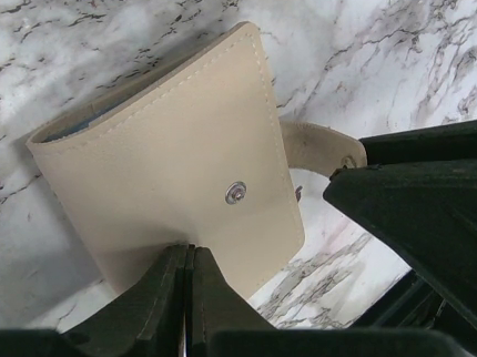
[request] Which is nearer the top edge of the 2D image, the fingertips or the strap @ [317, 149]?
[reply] the strap @ [317, 149]
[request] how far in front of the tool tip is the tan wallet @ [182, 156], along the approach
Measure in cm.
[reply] ~1.1 cm
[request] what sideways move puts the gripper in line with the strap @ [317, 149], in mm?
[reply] right by 49 mm
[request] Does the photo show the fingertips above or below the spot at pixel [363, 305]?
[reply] above
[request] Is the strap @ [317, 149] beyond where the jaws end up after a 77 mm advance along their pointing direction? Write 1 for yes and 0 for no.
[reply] 0
